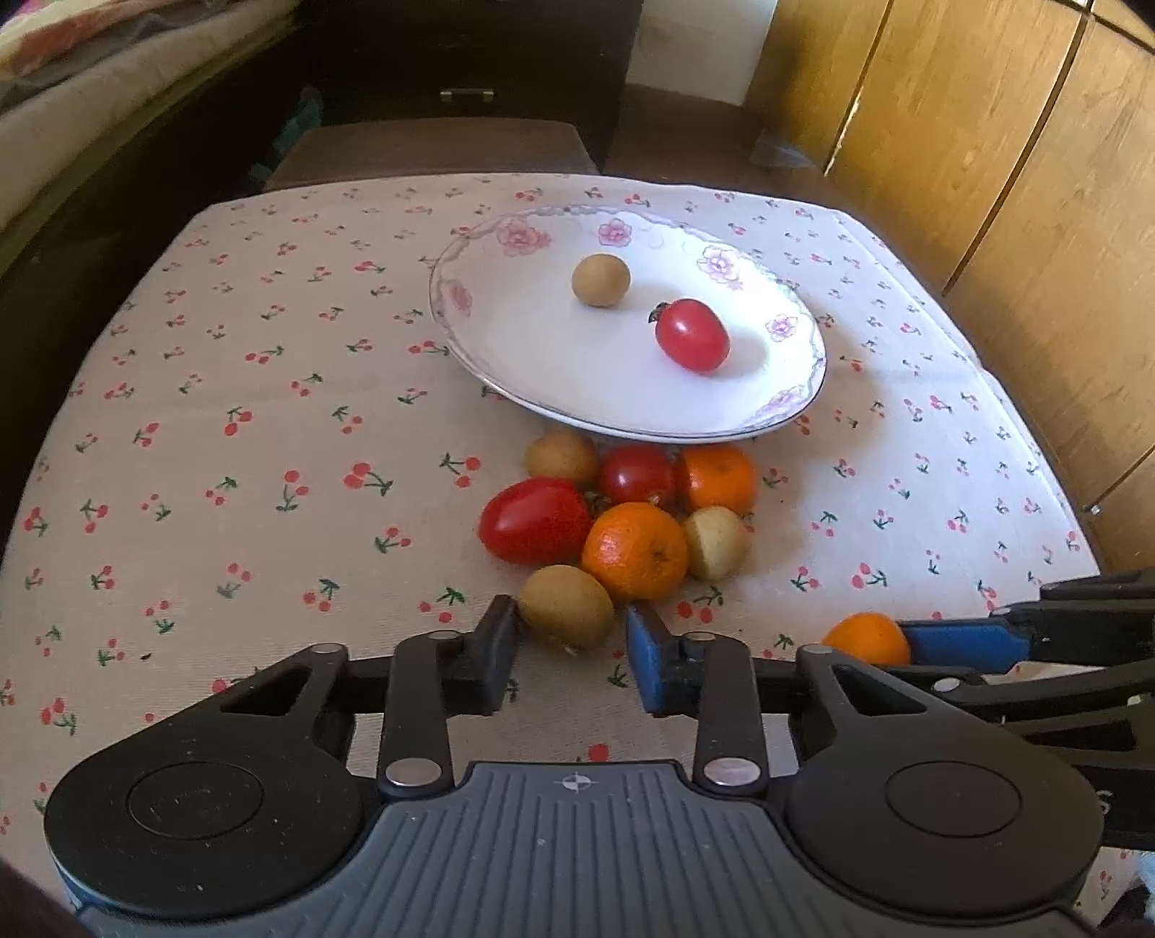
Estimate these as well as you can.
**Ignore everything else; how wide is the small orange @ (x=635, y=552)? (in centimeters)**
3.3 centimeters

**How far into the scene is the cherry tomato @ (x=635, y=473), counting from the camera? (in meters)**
0.186 meters

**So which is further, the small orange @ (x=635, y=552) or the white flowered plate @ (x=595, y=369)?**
the white flowered plate

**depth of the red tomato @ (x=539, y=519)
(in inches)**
6.7 inches

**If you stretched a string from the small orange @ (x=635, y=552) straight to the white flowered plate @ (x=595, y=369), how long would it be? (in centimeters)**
10.4 centimeters

